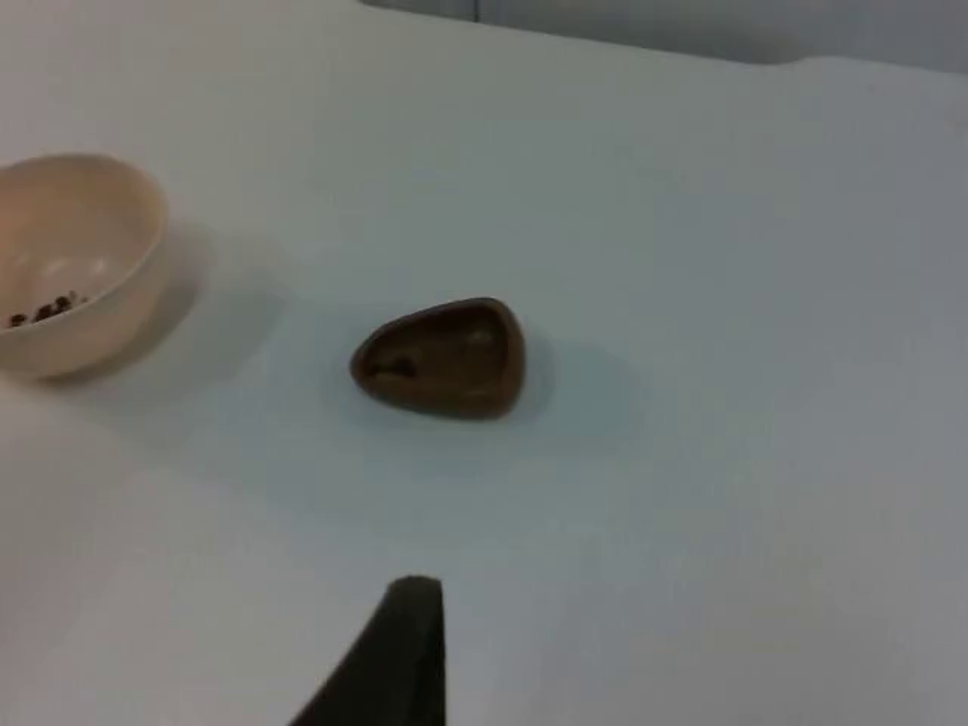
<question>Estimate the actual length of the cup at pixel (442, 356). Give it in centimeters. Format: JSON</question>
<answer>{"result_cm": 9.5}</answer>
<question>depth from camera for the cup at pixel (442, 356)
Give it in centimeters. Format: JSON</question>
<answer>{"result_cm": 51.2}</answer>
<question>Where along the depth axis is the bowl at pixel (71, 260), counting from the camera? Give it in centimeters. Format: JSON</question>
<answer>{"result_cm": 57.6}</answer>
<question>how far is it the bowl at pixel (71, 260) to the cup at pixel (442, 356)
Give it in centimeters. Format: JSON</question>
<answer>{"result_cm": 24.8}</answer>
